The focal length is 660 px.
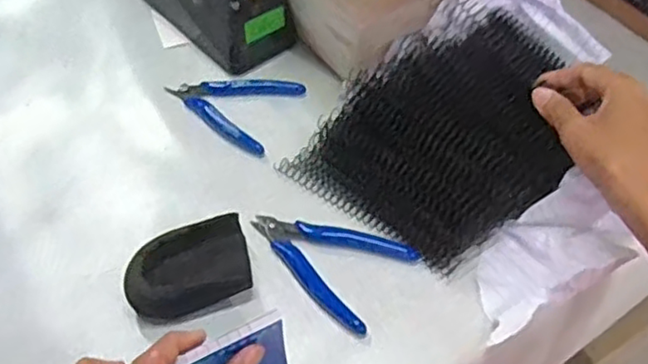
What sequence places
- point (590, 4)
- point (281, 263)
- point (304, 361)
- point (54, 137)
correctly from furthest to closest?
point (590, 4) > point (54, 137) > point (281, 263) > point (304, 361)

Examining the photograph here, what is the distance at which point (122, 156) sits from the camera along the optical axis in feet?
1.795

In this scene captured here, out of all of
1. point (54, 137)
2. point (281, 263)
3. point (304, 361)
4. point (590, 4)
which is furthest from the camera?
point (590, 4)

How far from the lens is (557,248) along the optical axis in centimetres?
47.2

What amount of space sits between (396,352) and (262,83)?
0.911ft

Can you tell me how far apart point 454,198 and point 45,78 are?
0.386 meters

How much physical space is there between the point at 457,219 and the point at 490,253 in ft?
0.118

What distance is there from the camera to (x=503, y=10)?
0.605 metres

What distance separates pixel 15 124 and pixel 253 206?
0.749ft

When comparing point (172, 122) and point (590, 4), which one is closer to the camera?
point (172, 122)

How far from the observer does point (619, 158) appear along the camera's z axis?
0.410 metres

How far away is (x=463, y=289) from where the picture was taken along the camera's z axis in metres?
0.469

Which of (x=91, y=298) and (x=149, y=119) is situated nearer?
(x=91, y=298)

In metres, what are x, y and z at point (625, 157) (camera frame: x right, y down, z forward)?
(0.186, -0.015, 0.409)

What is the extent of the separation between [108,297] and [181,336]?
0.127 metres

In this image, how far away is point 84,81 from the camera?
0.606m

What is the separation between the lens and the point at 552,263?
47.2cm

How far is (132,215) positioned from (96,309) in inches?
3.18

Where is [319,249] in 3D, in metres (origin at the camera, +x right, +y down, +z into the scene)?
(-0.003, 0.050, 0.488)

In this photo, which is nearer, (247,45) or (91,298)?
(91,298)

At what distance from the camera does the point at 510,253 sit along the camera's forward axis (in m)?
0.490

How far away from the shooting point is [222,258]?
0.474 meters

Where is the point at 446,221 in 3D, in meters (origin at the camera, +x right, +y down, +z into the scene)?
(0.091, 0.029, 0.488)
